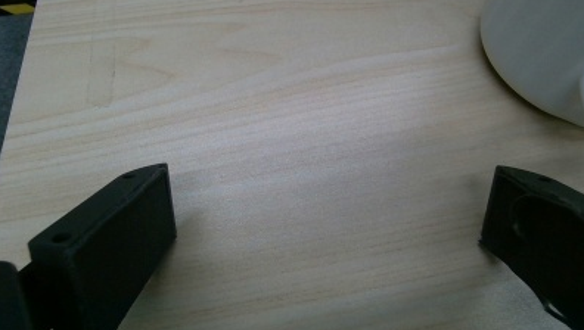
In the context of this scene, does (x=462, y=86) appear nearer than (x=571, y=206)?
No

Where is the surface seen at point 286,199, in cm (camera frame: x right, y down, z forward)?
(-0.2, 1.1, 10.1)

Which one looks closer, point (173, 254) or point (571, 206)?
point (571, 206)

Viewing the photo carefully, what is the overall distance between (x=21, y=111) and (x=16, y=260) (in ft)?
0.18

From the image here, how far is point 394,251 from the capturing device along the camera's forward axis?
93 millimetres

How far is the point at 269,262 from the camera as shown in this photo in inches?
3.64

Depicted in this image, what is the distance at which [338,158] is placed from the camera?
0.350 ft

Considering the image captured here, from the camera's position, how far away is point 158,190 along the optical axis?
8.0 cm

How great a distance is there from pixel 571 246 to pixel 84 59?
16.3 centimetres

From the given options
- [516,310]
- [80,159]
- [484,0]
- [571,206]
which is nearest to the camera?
[571,206]

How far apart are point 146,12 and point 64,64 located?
0.04m

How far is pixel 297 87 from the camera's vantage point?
0.12 meters

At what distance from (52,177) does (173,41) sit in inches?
2.66

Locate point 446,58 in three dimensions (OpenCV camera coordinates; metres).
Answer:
(0.061, -0.043, 0.125)

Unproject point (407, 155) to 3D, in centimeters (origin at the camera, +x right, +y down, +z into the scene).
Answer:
(3.9, -0.3, 10.6)

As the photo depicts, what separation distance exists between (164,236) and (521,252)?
8.4 centimetres

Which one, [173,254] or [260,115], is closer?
[173,254]

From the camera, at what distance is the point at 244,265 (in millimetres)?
92

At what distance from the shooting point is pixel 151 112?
117 millimetres

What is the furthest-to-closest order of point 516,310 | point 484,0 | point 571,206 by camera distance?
point 484,0
point 516,310
point 571,206

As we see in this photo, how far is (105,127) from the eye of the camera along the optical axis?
0.11 meters

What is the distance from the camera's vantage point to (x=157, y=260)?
8.0 cm
